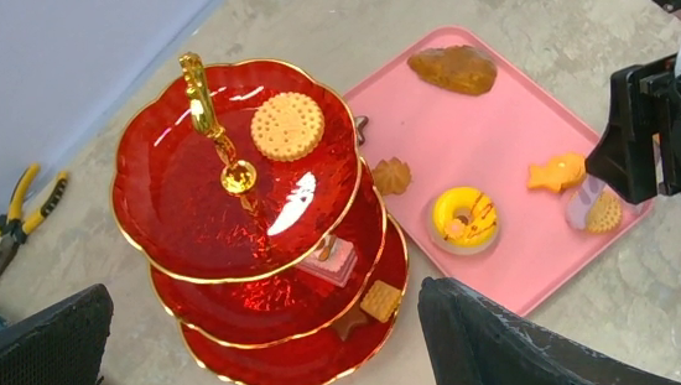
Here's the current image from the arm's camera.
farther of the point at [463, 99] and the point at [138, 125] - The point at [463, 99]
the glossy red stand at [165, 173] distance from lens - 34.0 cm
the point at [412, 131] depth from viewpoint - 60.2 cm
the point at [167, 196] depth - 33.0 cm
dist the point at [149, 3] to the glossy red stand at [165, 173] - 41.7 cm
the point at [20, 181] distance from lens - 62.2 cm
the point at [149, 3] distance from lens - 66.3 cm
